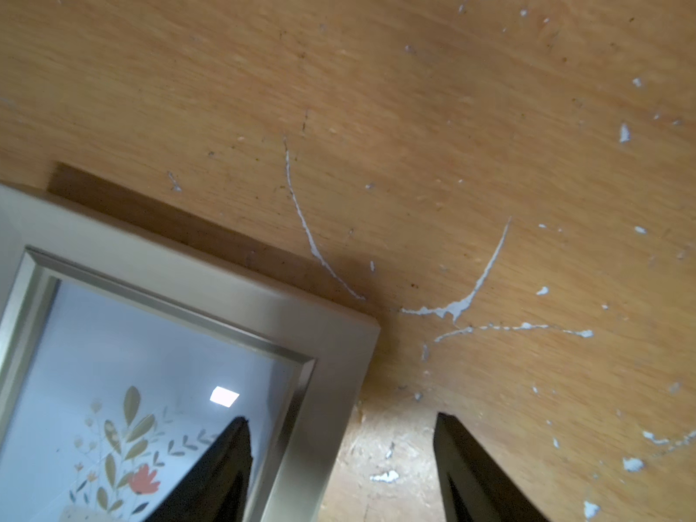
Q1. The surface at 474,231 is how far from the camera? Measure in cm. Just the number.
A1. 12.6

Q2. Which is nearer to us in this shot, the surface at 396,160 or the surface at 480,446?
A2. surface at 480,446

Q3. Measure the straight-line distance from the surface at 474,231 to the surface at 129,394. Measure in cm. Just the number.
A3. 15.1

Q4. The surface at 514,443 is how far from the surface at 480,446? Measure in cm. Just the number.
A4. 6.5

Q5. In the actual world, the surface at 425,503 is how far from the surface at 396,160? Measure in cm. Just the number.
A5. 13.6

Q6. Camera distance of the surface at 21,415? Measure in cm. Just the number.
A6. 10.6

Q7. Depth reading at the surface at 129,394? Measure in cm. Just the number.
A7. 10.9

